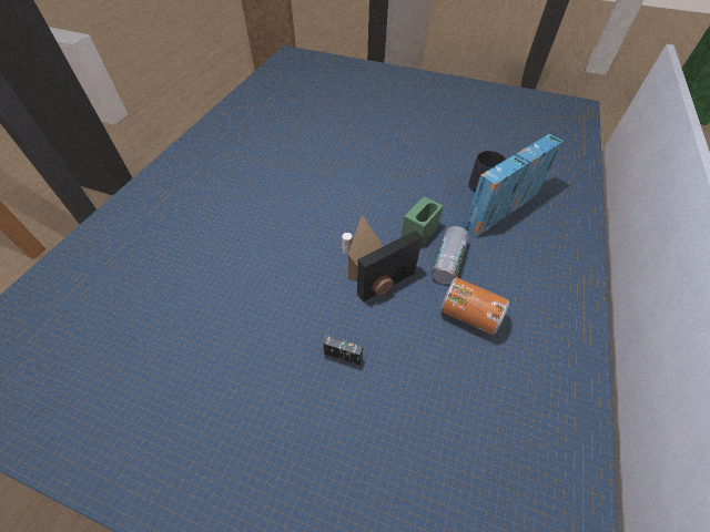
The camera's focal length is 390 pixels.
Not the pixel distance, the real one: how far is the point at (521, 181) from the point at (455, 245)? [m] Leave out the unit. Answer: 0.222
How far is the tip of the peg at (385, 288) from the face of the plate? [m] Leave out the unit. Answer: 0.015
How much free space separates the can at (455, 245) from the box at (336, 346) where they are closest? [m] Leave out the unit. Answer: 0.229
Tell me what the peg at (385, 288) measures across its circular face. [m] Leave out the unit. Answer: 0.042
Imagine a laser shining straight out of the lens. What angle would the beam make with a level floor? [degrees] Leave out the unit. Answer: 52
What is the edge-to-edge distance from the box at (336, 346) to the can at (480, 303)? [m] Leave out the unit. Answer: 0.175
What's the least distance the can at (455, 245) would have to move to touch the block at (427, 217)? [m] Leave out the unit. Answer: 0.029
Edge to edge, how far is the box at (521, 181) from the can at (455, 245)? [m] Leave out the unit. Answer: 0.034
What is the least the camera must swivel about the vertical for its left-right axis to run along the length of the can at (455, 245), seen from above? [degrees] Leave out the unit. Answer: 68
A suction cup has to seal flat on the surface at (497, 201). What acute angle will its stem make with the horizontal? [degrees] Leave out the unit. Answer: 0
